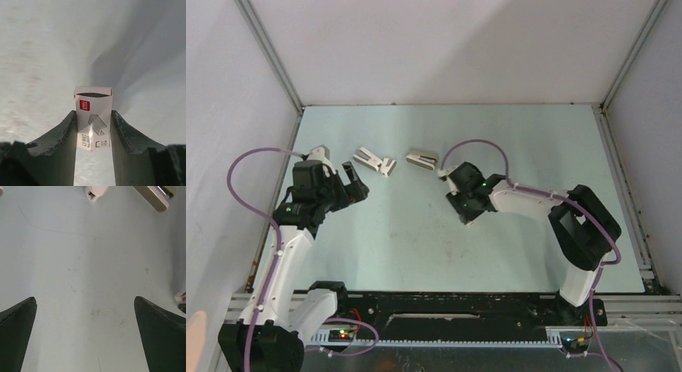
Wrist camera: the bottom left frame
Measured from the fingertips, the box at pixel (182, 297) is 13 inches away.
